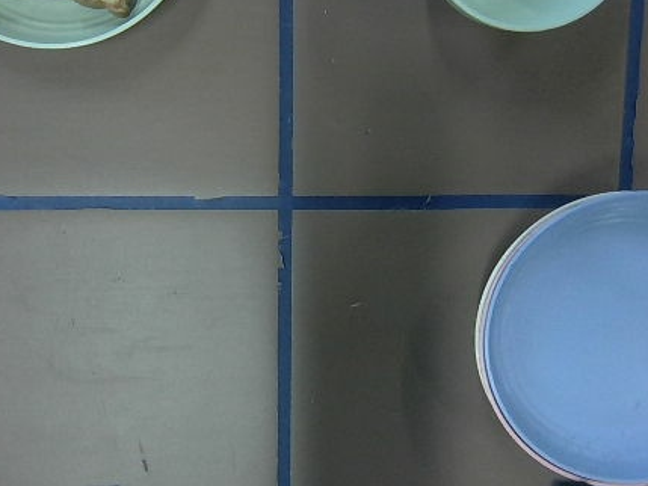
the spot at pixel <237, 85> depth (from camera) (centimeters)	48.4
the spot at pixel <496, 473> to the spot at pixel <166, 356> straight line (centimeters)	26.1
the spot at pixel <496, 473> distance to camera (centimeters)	53.3
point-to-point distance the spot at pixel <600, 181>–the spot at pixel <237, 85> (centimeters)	26.6
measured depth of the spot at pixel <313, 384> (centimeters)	51.3
